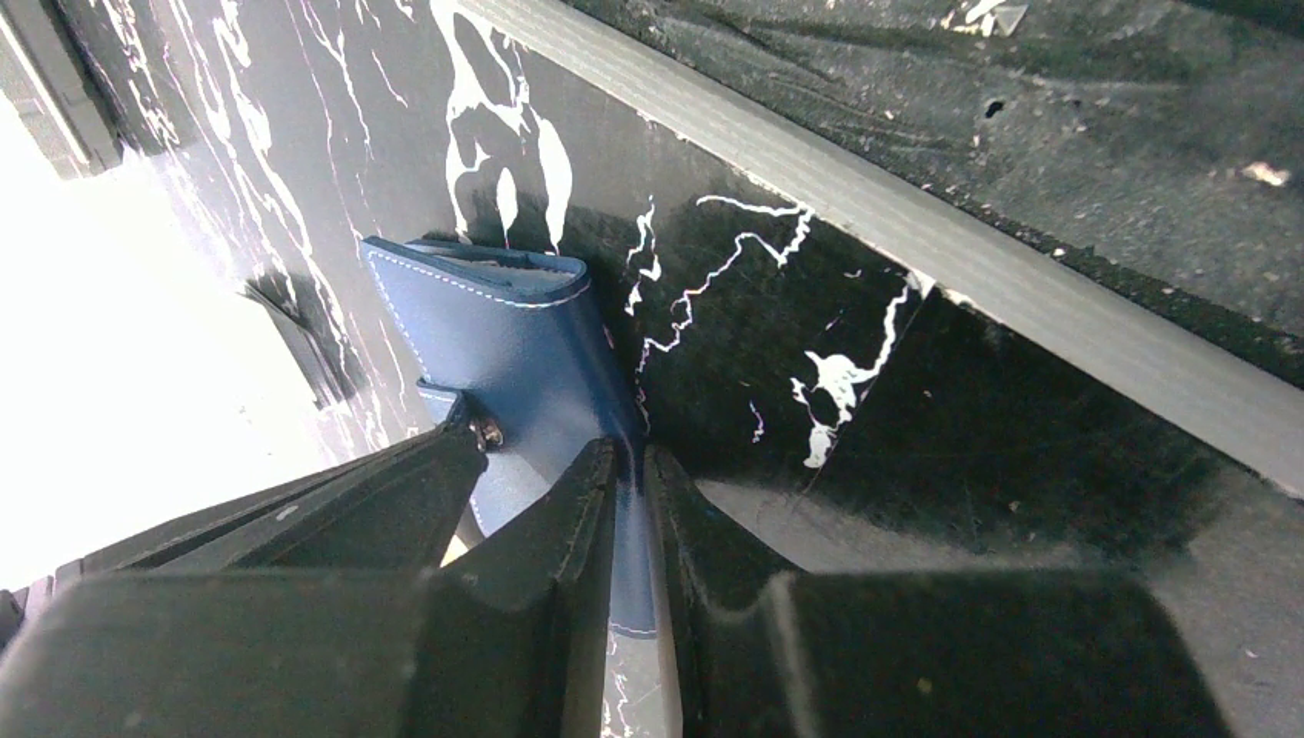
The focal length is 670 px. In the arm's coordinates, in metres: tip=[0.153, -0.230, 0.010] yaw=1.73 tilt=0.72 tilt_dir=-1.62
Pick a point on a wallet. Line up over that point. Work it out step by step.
Wallet: at (491, 306)
Spot straight below the gripper: (642, 443)
Gap right in the picture ≈ -0.027 m
Gap up in the picture ≈ 0.035 m
Picture right, in the arm's axes = (cos(yaw), sin(yaw)) = (cos(1.73), sin(1.73)) = (-0.159, 0.987)
Picture up, in the arm's axes = (-sin(yaw), cos(yaw)) = (-0.987, -0.159)
Move = gap right × picture right + gap up × picture up = -0.027 × (-0.159, 0.987) + 0.035 × (-0.987, -0.159) = (-0.030, -0.032) m
Goal = tip + move = (0.153, -0.230) + (-0.030, -0.032) = (0.123, -0.262) m
Length of the move = √((-0.030)² + (-0.032)²) = 0.044 m
Already lined up (within 0.02 m)? 0.044 ≥ 0.02, so no
